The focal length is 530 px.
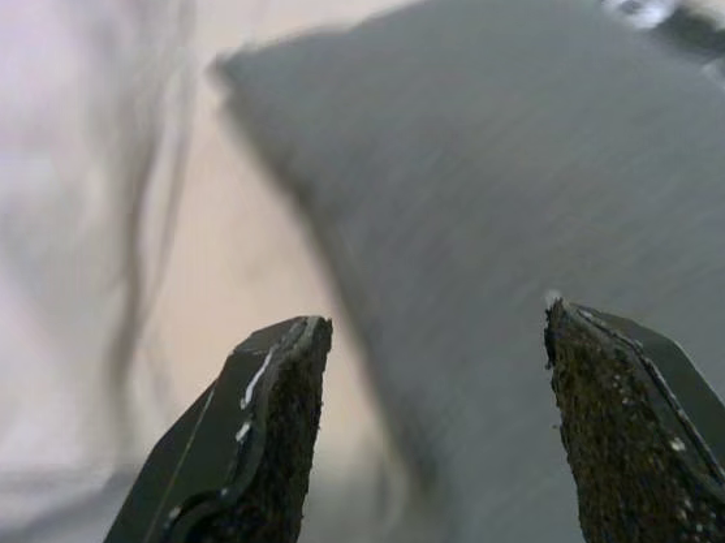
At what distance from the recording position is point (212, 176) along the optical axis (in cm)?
39.3

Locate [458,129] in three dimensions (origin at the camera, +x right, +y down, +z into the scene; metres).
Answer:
(0.049, -0.072, 0.270)

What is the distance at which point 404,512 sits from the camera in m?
0.283

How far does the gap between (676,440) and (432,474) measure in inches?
7.56

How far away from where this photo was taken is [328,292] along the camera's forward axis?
0.336 metres

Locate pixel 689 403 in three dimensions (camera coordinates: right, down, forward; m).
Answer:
(0.042, 0.017, 0.066)

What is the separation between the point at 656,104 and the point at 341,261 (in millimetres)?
183

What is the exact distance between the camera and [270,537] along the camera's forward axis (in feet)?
0.235

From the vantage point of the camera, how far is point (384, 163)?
0.282m

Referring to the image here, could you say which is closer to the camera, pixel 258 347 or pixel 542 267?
pixel 258 347

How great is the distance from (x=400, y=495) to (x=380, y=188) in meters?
0.166

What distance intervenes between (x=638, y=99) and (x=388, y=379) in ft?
0.620

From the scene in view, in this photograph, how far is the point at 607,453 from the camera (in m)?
0.078

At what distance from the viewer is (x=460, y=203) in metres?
0.252

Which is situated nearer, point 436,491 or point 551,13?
point 436,491

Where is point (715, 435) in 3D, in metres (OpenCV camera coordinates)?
(0.043, 0.020, 0.062)

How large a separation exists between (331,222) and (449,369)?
12.3cm

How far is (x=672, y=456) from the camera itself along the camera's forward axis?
62 millimetres

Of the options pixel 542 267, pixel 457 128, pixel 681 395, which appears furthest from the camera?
pixel 457 128

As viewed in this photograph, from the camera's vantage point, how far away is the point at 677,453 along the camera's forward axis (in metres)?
0.061

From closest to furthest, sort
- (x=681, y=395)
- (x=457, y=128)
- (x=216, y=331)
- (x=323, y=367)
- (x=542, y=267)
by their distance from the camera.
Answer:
1. (x=681, y=395)
2. (x=323, y=367)
3. (x=542, y=267)
4. (x=457, y=128)
5. (x=216, y=331)

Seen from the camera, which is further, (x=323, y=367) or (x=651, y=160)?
(x=651, y=160)

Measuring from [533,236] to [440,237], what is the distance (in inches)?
1.73
